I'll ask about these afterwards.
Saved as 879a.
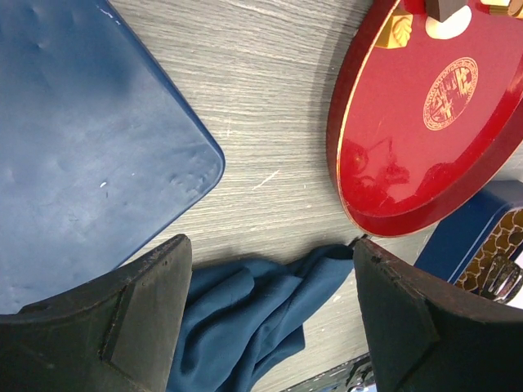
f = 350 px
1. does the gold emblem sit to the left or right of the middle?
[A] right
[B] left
[A] right
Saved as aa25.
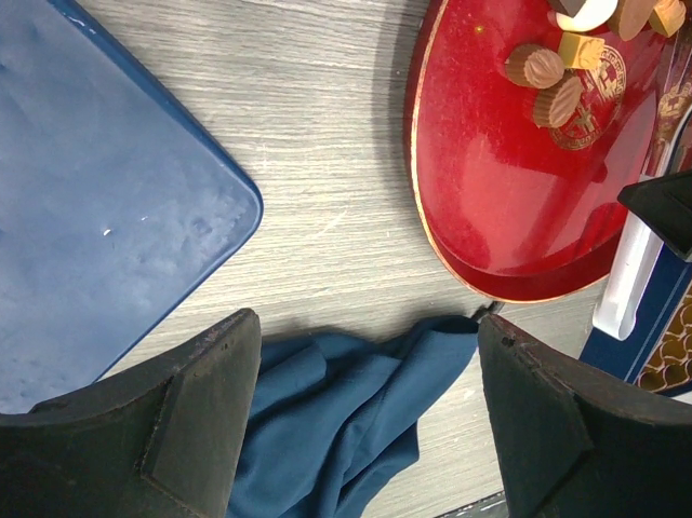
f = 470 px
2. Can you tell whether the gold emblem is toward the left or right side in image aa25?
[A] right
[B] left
[A] right
